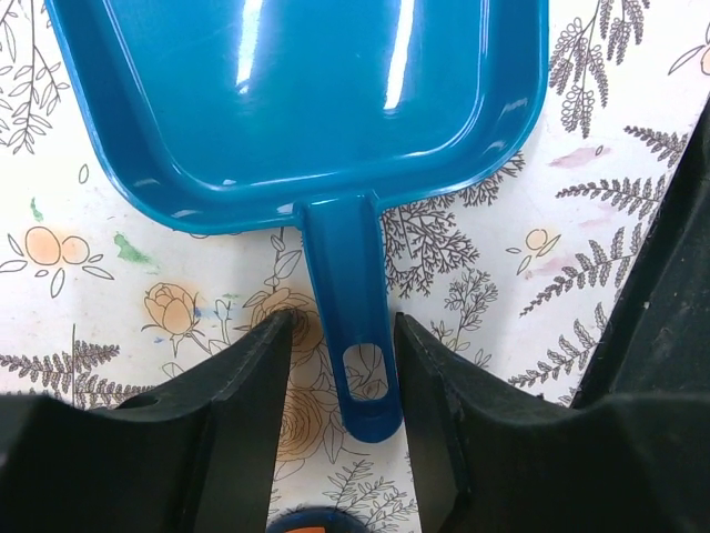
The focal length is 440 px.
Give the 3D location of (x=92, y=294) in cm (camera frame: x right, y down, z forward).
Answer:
(-8.5, 0.8, 14.4)

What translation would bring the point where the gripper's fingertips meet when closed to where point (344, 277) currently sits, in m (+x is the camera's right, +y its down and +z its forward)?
(0.001, -0.016, -0.020)

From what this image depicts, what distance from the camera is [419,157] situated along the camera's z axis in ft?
0.437

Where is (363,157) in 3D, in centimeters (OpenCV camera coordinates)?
(0.5, -3.4, 13.3)

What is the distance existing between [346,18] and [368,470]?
0.161 meters

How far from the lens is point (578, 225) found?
14.6 cm

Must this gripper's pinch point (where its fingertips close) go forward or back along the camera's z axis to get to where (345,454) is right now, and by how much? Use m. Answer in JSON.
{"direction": "forward", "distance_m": 0.022}

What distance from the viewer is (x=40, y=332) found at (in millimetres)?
147

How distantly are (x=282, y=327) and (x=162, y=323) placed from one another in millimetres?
47

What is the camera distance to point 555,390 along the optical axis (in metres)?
0.167

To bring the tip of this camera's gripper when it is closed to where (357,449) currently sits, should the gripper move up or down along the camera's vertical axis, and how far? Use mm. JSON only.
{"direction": "down", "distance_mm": 52}

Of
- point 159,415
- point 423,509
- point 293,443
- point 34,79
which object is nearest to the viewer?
point 159,415

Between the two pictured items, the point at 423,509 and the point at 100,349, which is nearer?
the point at 423,509

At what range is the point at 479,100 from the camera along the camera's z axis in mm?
129

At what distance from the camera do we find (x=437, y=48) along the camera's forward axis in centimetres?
12.4

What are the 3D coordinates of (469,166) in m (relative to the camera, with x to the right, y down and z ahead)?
(0.036, -0.030, 0.125)

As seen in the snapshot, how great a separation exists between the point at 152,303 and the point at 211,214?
44 millimetres

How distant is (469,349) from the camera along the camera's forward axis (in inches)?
6.26

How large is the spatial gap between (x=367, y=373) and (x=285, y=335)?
0.040 m

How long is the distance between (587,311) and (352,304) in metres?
0.089

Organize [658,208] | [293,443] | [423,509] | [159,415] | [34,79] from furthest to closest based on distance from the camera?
1. [293,443]
2. [658,208]
3. [34,79]
4. [423,509]
5. [159,415]

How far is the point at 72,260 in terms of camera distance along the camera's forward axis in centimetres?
14.0

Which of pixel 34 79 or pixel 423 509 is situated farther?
pixel 34 79

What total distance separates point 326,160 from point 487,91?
0.170 ft

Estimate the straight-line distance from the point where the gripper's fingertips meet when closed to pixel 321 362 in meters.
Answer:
0.019

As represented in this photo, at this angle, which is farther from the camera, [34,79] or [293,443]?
[293,443]

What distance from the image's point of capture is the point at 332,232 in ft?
0.403
